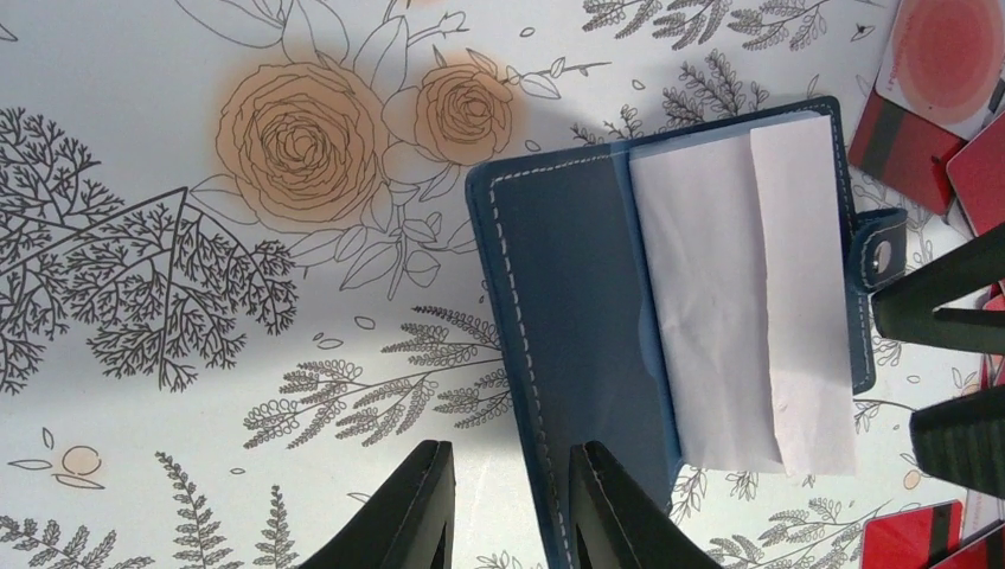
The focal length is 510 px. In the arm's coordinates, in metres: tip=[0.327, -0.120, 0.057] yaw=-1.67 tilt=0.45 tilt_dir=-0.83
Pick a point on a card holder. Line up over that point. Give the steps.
Card holder: pixel (569, 333)
Spot straight below the gripper: (458, 389)
Error right in the image ~ 0.018 m
Error up in the image ~ 0.021 m
Image right, in the arm's axes = (cos(yaw), sin(yaw)) = (cos(-1.67), sin(-1.67)) = (-0.099, -0.995)
Image up, in the arm's axes = (-sin(yaw), cos(yaw)) = (0.995, -0.099)
Move = error right * image right + error up * image up = 0.018 * (-0.099, -0.995) + 0.021 * (0.995, -0.099) = (0.019, -0.020) m
Goal = tip + move = (0.327, -0.120) + (0.019, -0.020) = (0.346, -0.140) m
Length of the move = sqrt(0.019**2 + (-0.020)**2) = 0.028 m
Lined up already (within 0.02 m)? 0.028 >= 0.02, so no
